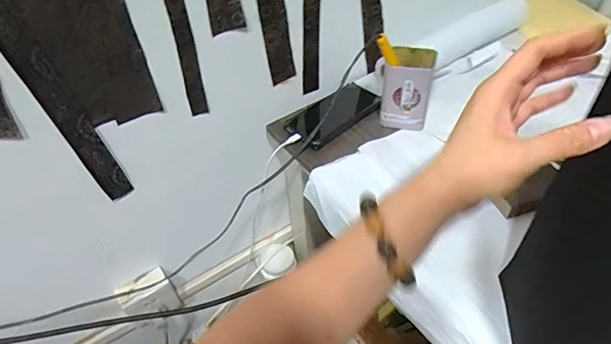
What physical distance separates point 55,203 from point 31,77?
214 millimetres

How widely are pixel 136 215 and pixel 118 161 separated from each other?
0.387ft

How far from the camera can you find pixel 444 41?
0.831m

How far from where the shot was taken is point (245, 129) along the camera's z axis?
2.388 feet

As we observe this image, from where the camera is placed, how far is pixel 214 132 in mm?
693

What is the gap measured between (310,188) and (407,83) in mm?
213

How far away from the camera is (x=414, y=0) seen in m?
0.762

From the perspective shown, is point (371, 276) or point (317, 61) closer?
point (371, 276)

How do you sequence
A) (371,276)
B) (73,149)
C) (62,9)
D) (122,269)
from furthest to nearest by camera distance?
1. (122,269)
2. (73,149)
3. (62,9)
4. (371,276)

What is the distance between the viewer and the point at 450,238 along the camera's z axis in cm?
55.2

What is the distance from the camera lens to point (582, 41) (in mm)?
294

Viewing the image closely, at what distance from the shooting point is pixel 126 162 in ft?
2.106

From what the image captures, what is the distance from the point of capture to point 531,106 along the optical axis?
13.72 inches

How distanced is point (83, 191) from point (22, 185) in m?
0.074

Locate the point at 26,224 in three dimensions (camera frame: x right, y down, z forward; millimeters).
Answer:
(-407, 76, 647)

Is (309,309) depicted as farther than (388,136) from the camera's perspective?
No

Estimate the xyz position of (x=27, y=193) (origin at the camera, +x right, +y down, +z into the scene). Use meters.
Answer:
(-0.381, 0.029, 0.607)

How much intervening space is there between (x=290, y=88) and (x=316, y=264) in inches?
17.75

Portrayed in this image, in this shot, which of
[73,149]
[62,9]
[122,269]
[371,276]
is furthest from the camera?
[122,269]

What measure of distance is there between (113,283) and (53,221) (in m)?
0.184

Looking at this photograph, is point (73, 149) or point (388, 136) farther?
point (388, 136)

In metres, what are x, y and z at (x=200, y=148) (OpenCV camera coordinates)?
(-0.165, -0.037, 0.694)

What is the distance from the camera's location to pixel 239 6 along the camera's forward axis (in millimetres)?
591
